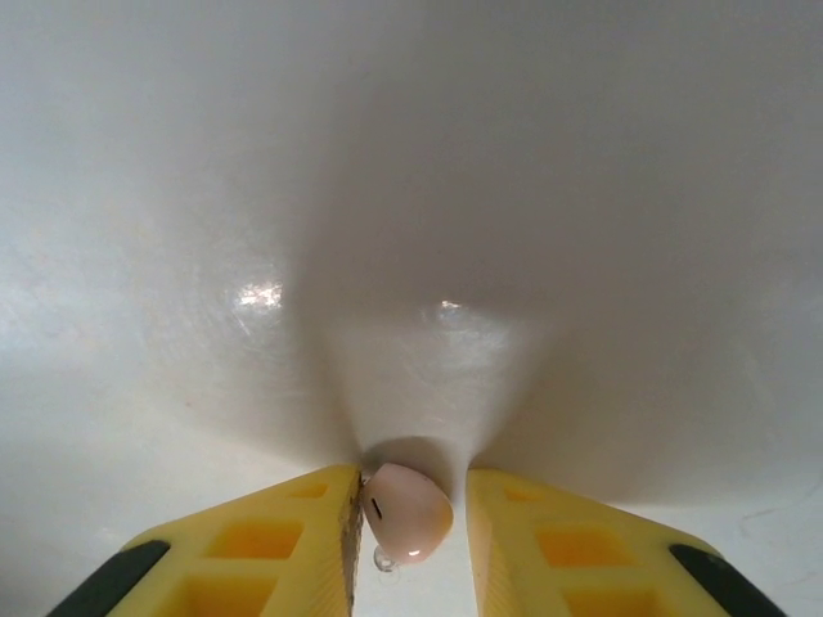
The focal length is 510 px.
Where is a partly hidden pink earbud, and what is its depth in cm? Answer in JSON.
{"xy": [409, 517], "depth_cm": 8.6}
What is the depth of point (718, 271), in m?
0.059
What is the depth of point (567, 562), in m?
0.070
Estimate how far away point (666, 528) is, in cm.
6.6
